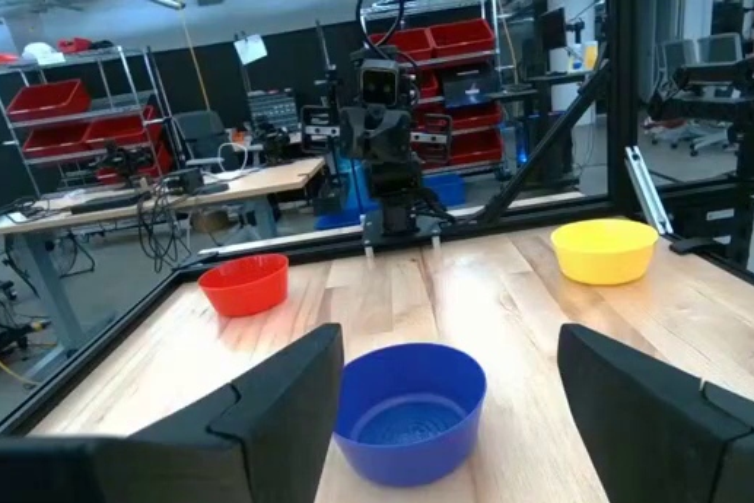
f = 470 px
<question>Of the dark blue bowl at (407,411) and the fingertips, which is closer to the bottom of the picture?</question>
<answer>The dark blue bowl at (407,411)</answer>
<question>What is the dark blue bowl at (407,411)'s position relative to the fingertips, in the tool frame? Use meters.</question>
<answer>Left by 0.014 metres; down by 0.182 metres; forward by 0.219 metres</answer>
